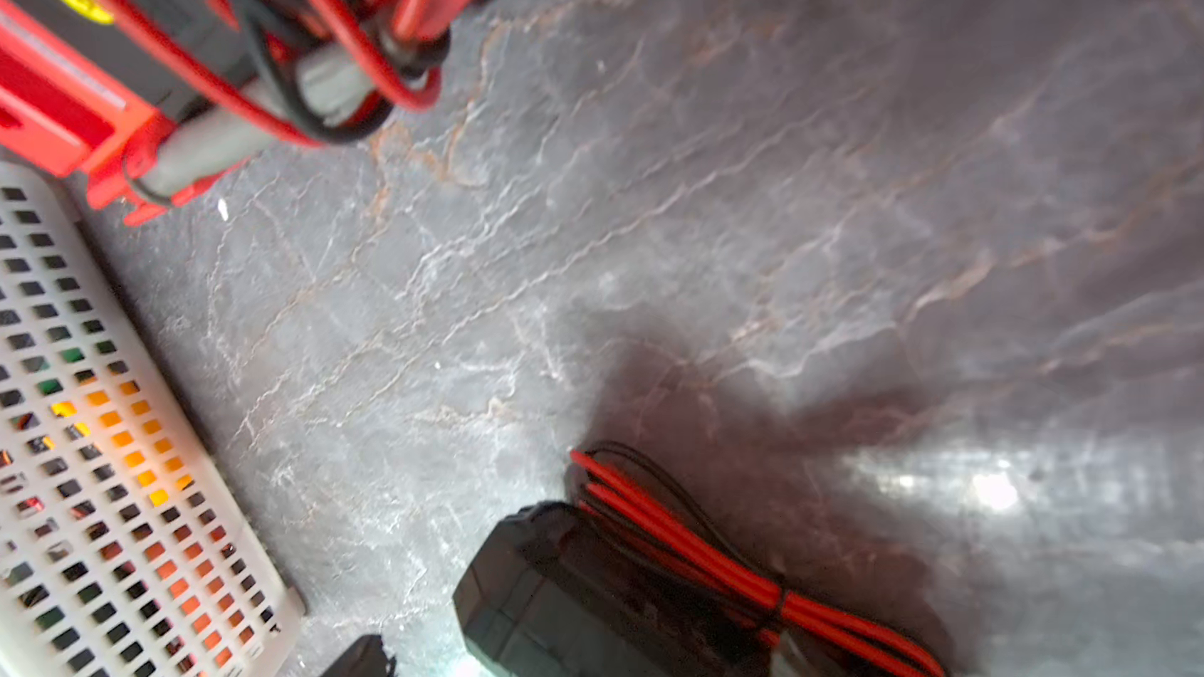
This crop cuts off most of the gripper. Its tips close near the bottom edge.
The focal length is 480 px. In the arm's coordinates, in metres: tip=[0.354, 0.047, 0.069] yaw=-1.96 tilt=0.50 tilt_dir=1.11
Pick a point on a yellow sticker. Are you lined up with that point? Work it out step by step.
Yellow sticker: at (75, 1)
Spot straight below the gripper: (654, 527)
Error right in the image ≈ -0.110 m
Error up in the image ≈ 0.110 m
Image right, in the arm's axes = (cos(yaw), sin(yaw)) = (cos(-1.96), sin(-1.96)) = (-0.379, -0.925)
Image up, in the arm's axes = (-sin(yaw), cos(yaw)) = (0.925, -0.379)
Move = error right × image right + error up × image up = -0.110 × (-0.379, -0.925) + 0.110 × (0.925, -0.379) = (0.143, 0.060) m
Target = tip + move = (0.354, 0.047) + (0.143, 0.060) = (0.497, 0.107) m
Distance to move = √(0.143² + 0.060²) = 0.155 m
Lined up (within 0.02 m)? 0.155 ≥ 0.02, so no
